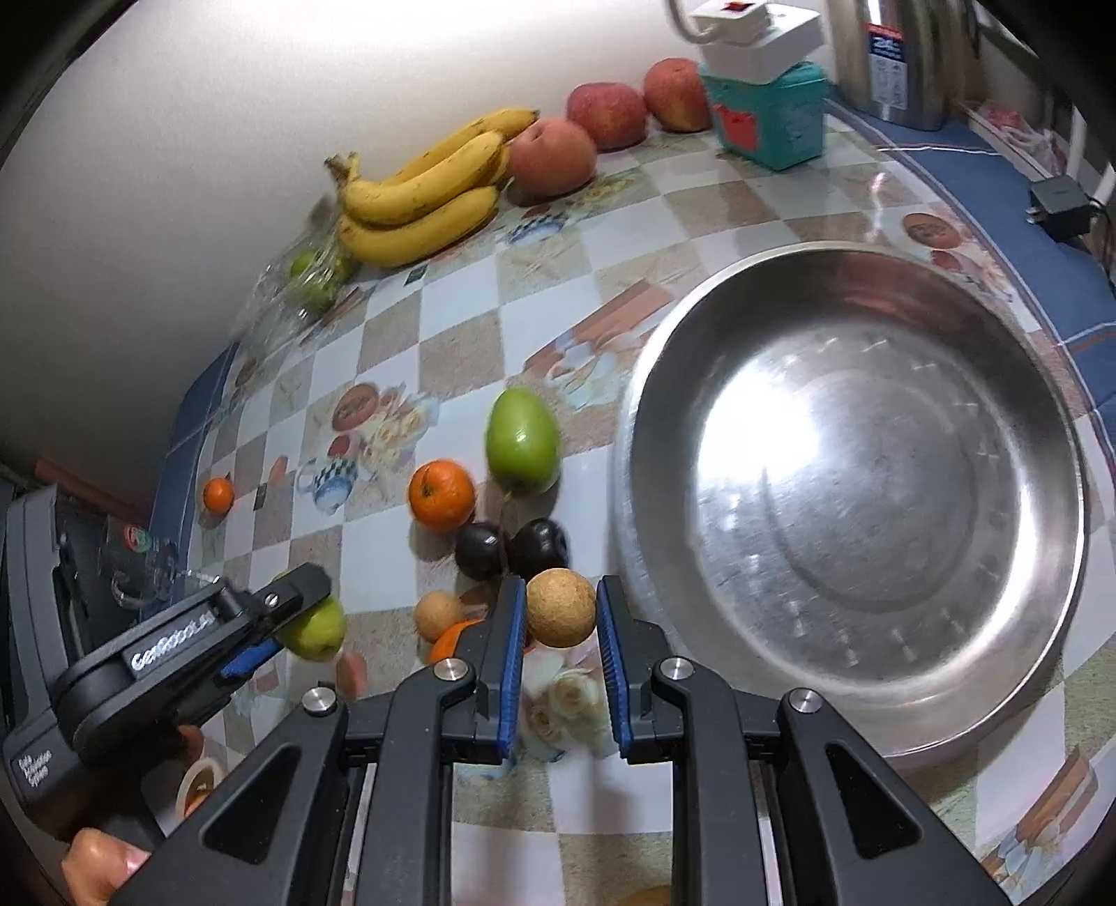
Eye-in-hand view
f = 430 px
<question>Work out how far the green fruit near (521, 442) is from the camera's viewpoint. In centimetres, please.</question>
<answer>18.8</answer>
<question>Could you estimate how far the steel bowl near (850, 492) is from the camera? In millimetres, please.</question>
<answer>155</answer>
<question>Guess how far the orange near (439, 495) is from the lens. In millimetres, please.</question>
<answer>205</answer>
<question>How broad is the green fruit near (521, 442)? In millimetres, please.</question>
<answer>33</answer>
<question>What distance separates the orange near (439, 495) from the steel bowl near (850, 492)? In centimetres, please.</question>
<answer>19.2</answer>
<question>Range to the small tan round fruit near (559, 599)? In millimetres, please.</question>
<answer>125</answer>
